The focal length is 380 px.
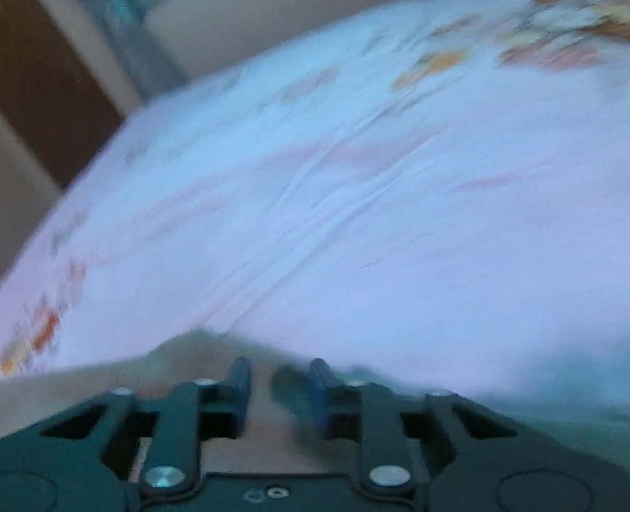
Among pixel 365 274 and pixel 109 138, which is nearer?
pixel 365 274

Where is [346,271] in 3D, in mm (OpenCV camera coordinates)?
(19, 9, 225)

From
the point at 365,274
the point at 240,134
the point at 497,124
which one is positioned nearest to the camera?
the point at 365,274

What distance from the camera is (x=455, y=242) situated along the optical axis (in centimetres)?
20.6

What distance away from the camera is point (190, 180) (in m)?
0.427

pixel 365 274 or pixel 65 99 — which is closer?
pixel 365 274

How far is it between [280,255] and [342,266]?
51mm

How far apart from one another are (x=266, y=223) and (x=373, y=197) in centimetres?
8.6

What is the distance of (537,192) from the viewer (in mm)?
202

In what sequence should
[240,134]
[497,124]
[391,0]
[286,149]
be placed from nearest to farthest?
[497,124] → [286,149] → [240,134] → [391,0]

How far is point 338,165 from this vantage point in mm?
311

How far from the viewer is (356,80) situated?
43.7 cm

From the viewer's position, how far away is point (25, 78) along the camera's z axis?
1.441 meters

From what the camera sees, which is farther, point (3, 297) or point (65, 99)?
point (65, 99)

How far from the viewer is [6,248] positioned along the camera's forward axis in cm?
165.6

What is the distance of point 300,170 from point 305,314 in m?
0.159

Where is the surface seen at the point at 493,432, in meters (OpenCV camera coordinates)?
(0.041, 0.038, 0.072)

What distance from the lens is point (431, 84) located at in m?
0.352

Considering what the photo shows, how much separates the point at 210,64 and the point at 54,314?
138.9cm

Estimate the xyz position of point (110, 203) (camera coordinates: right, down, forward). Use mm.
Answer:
(-317, -87, 533)

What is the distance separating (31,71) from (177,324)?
2.073 metres

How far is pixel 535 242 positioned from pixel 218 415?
176 mm

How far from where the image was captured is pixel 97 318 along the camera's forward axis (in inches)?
12.40
